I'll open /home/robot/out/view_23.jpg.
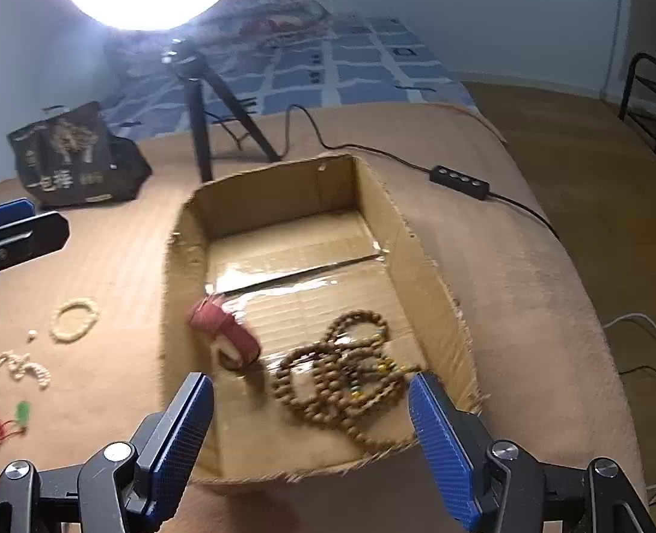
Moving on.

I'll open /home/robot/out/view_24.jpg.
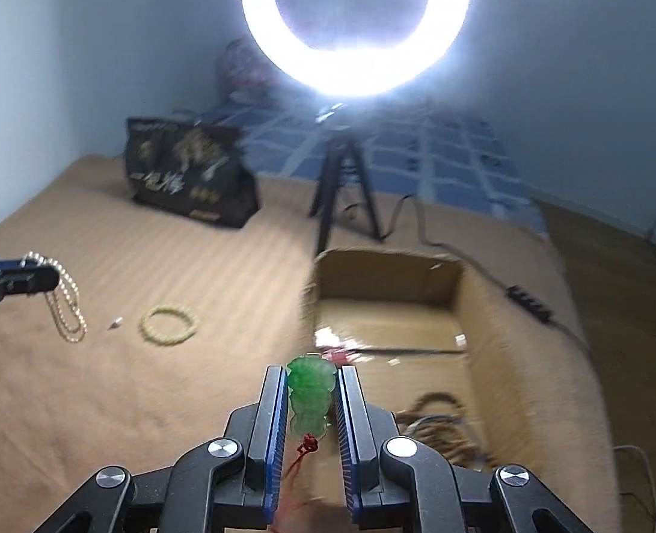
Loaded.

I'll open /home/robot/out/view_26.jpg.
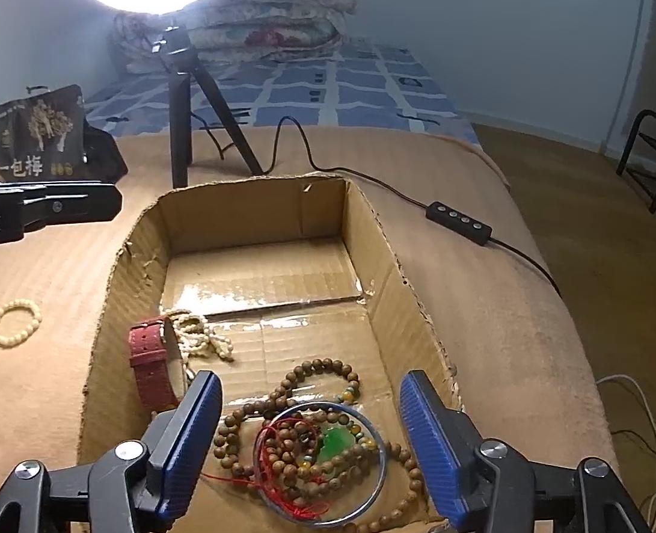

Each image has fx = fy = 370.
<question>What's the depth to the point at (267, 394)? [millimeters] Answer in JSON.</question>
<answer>{"estimate_mm": 214}</answer>
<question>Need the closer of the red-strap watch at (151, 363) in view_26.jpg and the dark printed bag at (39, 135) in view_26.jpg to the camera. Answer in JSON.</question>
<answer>{"estimate": "red-strap watch"}</answer>
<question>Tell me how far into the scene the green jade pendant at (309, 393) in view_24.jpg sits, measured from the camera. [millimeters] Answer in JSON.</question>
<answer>{"estimate_mm": 113}</answer>
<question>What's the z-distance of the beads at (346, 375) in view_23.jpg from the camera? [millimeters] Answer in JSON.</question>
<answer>{"estimate_mm": 232}</answer>
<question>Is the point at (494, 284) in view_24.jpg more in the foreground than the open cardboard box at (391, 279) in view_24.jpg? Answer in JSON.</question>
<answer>{"estimate": false}</answer>
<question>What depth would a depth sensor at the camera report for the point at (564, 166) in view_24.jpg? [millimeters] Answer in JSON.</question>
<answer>{"estimate_mm": 1459}</answer>
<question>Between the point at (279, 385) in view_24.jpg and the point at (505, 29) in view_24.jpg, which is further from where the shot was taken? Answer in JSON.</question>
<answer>{"estimate": "point at (505, 29) in view_24.jpg"}</answer>
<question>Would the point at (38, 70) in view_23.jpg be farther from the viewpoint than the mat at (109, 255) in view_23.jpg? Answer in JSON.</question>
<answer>{"estimate": true}</answer>
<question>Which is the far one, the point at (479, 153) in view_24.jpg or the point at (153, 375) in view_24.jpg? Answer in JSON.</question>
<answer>{"estimate": "point at (479, 153) in view_24.jpg"}</answer>
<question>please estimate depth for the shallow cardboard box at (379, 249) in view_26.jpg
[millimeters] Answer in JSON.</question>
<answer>{"estimate_mm": 243}</answer>
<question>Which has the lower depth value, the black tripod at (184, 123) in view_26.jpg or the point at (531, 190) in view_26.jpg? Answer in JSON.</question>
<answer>{"estimate": "black tripod at (184, 123) in view_26.jpg"}</answer>
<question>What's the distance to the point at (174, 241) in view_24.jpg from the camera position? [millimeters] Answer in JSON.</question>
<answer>{"estimate_mm": 483}</answer>
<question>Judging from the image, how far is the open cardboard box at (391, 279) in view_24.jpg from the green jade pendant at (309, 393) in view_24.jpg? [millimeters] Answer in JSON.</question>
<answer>{"estimate_mm": 301}</answer>
